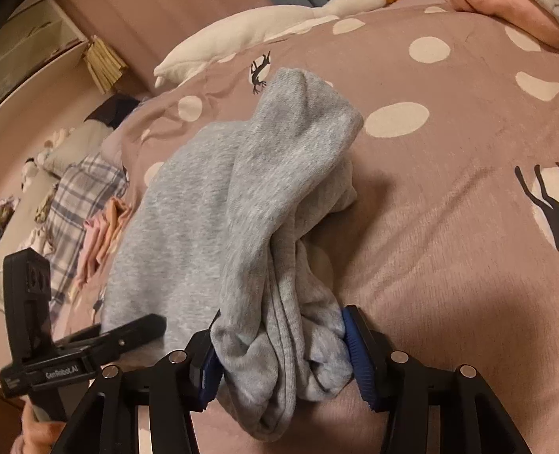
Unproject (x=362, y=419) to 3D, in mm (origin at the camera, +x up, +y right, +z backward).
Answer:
(-78, 33, -71)

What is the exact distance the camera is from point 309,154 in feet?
0.303

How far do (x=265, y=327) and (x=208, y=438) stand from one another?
0.095 metres

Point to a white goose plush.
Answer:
[277, 17]

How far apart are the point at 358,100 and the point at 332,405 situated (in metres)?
0.287

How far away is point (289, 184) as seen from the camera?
0.086 metres

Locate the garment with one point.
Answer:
(221, 223)

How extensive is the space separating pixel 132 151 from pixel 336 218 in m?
0.650

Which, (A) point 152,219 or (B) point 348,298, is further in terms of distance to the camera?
(A) point 152,219

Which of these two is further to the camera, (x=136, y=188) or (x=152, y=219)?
(x=136, y=188)

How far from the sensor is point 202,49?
1.607ft

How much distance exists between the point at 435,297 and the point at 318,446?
0.277ft

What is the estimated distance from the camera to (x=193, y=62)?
20.09 inches

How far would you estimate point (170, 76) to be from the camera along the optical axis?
0.547m

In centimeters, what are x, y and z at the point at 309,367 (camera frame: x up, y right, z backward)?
(-5.3, 1.1, -8.0)

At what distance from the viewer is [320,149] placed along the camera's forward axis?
0.093 meters

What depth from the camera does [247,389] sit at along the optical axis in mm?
70

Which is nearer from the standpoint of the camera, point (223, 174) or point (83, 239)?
point (223, 174)

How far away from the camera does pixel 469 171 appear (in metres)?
0.114
